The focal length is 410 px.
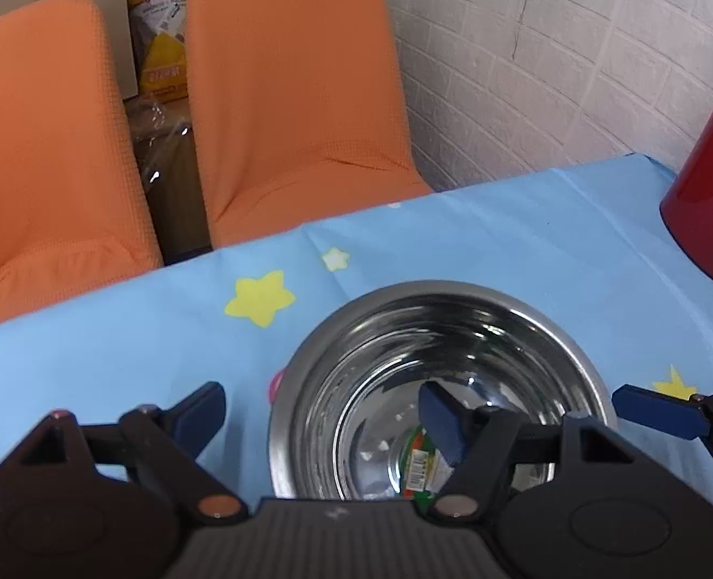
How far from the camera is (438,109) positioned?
77.2 centimetres

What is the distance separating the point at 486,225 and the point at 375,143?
46.8cm

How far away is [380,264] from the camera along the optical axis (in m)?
0.236

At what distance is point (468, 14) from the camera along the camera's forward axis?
588 millimetres

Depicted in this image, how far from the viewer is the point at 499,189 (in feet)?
0.993

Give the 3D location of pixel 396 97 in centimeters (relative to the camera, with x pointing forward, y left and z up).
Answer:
(65.3, -7.2, 33.9)

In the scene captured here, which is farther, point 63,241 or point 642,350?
point 63,241

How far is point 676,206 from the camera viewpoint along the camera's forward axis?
0.307m

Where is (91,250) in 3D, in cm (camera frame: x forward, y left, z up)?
(50.7, 39.5, 5.9)

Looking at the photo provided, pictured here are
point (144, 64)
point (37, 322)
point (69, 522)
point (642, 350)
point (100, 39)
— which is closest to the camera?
point (69, 522)

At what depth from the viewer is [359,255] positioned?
0.239 meters

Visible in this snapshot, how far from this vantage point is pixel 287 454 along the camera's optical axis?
0.405 ft

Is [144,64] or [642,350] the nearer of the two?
[642,350]

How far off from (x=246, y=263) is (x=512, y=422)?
0.574 feet

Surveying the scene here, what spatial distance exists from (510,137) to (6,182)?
81.6 cm

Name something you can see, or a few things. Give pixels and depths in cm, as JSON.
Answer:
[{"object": "green-and-white barcode sticker", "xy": [422, 463], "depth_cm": 16.6}, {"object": "round stainless-steel bowl", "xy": [453, 341], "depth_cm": 16.9}]

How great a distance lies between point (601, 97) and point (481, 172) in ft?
1.014

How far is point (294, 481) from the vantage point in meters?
0.119
